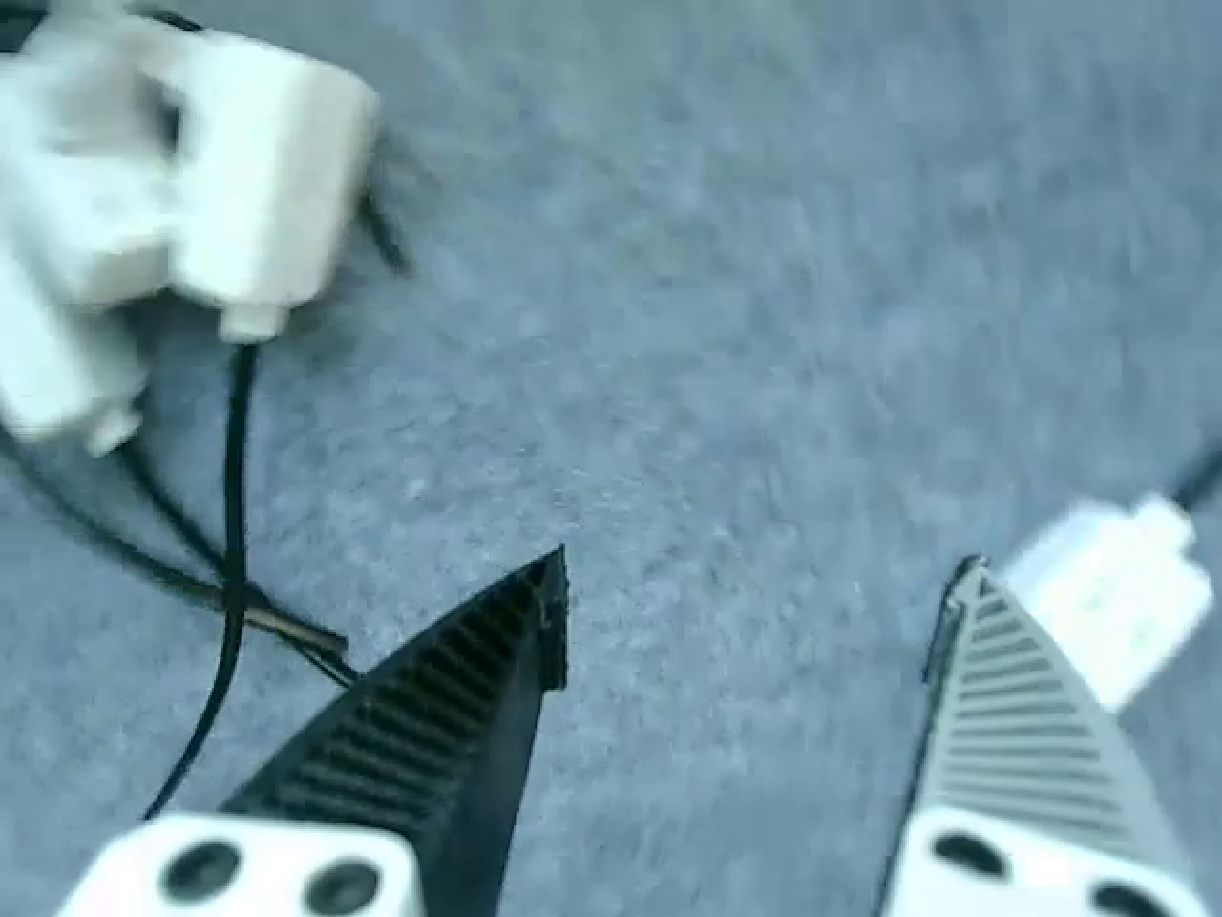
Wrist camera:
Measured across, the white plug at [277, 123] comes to 0.036 m.
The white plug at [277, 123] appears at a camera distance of 0.158 m.
